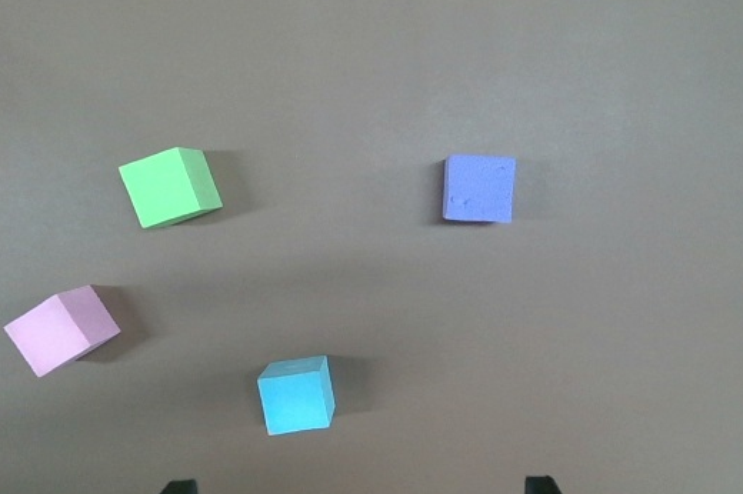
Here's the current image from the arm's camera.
The sideways direction that takes the gripper toward the green block located at (170, 184) is left.
Left/right direction to push the light blue block located at (297, 389) to the green block located at (170, 184): left.
Vertical direction in the photo, the light blue block located at (297, 389) to the green block located at (170, 184): up.
